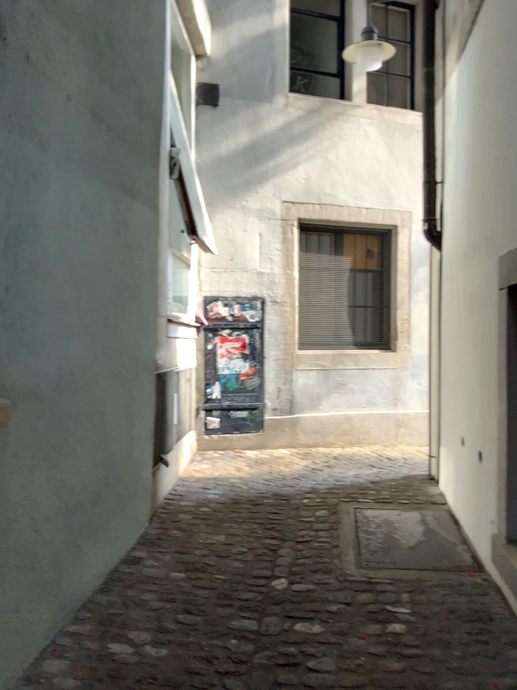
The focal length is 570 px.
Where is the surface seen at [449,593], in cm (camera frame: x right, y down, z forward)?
(89, 117, 267)

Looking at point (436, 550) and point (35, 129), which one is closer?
point (35, 129)

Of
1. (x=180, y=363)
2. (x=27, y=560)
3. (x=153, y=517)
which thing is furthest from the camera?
(x=180, y=363)

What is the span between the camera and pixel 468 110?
333cm

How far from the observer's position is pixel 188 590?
8.94ft

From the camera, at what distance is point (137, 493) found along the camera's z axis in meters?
3.28

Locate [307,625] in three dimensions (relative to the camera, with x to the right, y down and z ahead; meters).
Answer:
(0.20, 1.21, 2.44)

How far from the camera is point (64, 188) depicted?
2.37 meters

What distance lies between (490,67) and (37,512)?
291 cm

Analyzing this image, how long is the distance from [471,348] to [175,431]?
7.34ft

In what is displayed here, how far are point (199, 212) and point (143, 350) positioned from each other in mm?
1600

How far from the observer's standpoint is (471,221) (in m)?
3.25

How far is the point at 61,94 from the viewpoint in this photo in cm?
231

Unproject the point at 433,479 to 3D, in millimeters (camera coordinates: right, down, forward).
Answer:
(1334, 1048, 4367)

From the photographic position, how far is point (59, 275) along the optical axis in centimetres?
234

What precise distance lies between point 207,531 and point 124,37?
275 cm

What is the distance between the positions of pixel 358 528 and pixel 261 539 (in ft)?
1.99

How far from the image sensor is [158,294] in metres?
3.75

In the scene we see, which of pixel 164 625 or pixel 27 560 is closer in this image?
pixel 27 560

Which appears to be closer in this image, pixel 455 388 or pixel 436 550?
pixel 436 550

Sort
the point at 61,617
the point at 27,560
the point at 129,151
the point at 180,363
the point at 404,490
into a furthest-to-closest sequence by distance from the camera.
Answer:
the point at 180,363 > the point at 404,490 > the point at 129,151 > the point at 61,617 > the point at 27,560

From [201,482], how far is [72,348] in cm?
214

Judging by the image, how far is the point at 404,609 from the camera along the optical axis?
2.55 m
